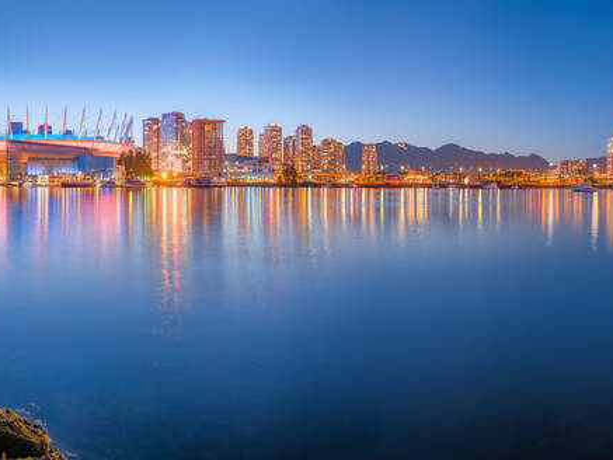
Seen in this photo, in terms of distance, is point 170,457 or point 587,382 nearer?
point 170,457

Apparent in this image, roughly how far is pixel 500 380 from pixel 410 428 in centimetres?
202

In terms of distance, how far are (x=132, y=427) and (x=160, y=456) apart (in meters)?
0.83

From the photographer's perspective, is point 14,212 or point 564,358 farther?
point 14,212

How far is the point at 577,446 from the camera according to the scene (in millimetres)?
7152

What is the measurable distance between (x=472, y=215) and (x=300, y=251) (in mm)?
30566

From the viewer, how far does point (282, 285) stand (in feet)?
57.4

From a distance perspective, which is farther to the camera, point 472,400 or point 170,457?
point 472,400

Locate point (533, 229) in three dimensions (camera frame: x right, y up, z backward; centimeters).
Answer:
(1096, 3, -3857)

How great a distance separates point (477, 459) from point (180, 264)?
15510 mm

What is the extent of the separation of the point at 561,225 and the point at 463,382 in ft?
115

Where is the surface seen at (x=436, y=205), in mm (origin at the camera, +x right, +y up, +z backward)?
(12222, 2289, -75181)

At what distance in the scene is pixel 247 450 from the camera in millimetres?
7298

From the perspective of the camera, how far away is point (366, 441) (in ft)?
24.3

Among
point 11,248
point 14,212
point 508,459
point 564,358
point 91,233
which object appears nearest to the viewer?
point 508,459

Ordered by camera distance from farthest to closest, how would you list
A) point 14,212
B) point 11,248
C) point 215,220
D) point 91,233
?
point 14,212 > point 215,220 > point 91,233 > point 11,248

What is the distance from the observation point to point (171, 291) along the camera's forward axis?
16.7 metres

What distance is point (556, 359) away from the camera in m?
10.3

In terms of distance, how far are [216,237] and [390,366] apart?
72.2 feet

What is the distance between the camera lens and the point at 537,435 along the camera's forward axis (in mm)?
7438

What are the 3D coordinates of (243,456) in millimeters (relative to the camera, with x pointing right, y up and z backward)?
(-545, -1987, -7171)

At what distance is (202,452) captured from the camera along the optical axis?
728 centimetres

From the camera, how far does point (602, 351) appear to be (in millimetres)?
10799
